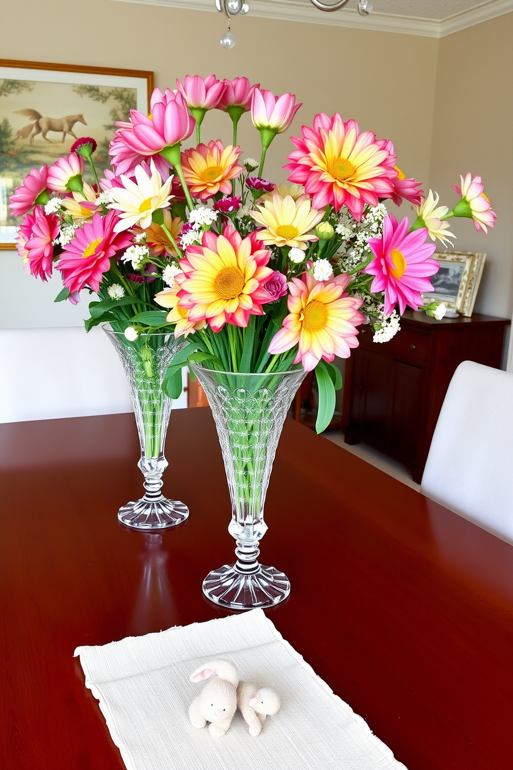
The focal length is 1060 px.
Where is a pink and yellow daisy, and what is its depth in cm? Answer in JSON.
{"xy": [340, 165], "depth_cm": 115.4}
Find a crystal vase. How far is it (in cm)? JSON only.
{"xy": [249, 477], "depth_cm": 132.3}
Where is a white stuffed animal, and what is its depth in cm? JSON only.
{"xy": [215, 697], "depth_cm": 108.5}
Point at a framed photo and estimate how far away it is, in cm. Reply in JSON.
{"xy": [457, 279], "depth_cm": 404.1}
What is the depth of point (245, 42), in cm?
411.2
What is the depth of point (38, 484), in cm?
174.2
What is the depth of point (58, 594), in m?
1.36
